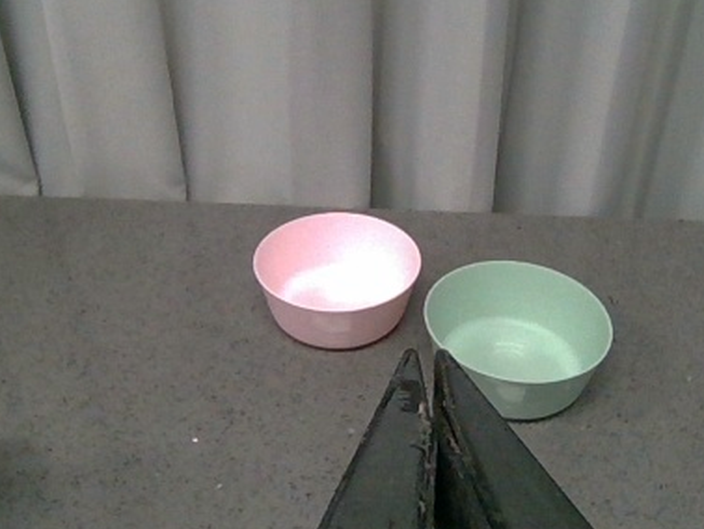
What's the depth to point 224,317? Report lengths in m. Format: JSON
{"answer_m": 0.554}

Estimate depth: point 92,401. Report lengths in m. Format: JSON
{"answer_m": 0.486}

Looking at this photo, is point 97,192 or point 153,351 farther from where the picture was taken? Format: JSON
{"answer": "point 97,192"}

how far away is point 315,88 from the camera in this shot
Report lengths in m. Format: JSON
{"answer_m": 0.618}

